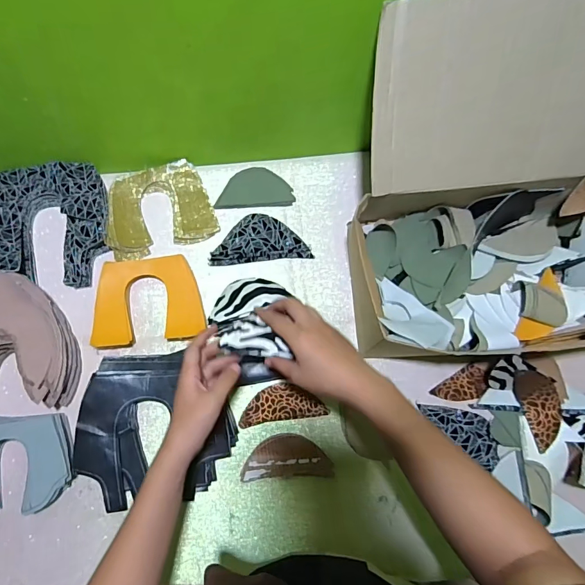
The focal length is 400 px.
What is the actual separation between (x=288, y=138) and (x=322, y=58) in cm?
13.0

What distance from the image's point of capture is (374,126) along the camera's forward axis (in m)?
0.505

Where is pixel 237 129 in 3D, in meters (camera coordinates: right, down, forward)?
(-0.088, -0.231, 0.602)

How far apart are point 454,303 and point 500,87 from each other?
252 mm

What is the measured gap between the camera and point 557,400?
1.803ft

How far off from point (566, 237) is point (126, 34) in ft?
2.016

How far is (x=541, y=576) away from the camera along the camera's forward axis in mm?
297

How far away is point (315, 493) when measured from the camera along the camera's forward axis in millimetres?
499

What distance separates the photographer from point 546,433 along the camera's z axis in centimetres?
53.9

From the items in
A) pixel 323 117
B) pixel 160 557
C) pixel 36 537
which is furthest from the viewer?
pixel 323 117

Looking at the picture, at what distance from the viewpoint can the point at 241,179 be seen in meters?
0.636

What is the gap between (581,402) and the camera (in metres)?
0.560

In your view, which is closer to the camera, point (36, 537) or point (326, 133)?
point (36, 537)

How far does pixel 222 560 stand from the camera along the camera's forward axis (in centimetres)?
46.1

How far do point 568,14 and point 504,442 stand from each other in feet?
1.566

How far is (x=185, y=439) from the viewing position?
0.382m

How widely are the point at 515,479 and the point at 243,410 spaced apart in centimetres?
34.4

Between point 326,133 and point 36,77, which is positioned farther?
point 326,133

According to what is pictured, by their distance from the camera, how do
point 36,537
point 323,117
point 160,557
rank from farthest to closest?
point 323,117 → point 36,537 → point 160,557

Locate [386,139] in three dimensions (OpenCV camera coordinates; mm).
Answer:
(101, -173, 509)

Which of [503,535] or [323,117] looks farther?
[323,117]

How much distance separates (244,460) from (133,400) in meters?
0.168

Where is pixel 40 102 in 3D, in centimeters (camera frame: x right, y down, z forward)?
(-32.3, -23.8, 49.1)
